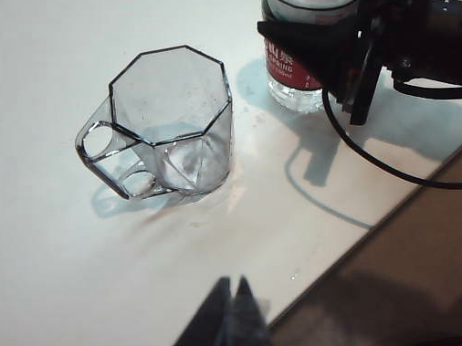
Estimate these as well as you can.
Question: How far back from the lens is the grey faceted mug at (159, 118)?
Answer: 35.0 centimeters.

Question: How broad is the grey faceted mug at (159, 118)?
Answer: 9.3 centimeters.

